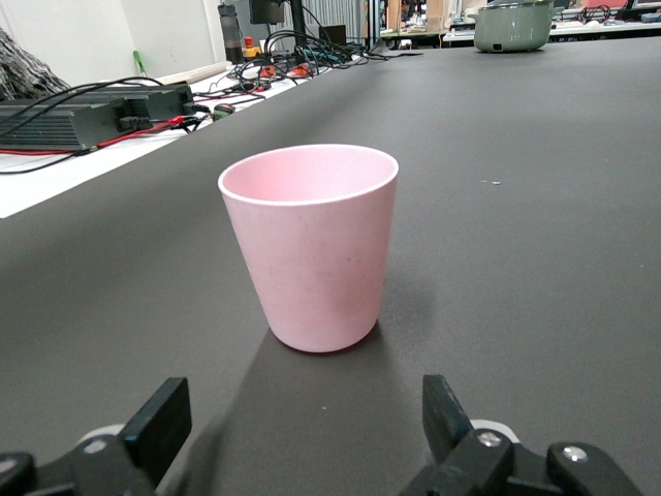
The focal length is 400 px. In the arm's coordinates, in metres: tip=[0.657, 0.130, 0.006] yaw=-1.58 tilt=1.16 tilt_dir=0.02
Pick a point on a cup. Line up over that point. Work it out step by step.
Cup: at (312, 243)
Where the gripper would land: (309, 407)
Gap right in the image: about 0.008 m
Gap up in the image: about 0.018 m
Image right, in the arm's axes = (cos(yaw), sin(yaw)) = (cos(-1.58), sin(-1.58)) = (-0.009, -1.000)
Image up, in the arm's axes = (-sin(yaw), cos(yaw)) = (1.000, -0.009)
Move = gap right * image right + gap up * image up = 0.008 * (-0.009, -1.000) + 0.018 * (1.000, -0.009) = (0.018, -0.008) m
Goal = tip + move = (0.657, 0.130) + (0.018, -0.008) = (0.675, 0.122) m
Length of the move = sqrt(0.018^2 + (-0.008)^2) = 0.01970 m
Lined up already (within 0.02 m)? 0.01970 < 0.02, so yes
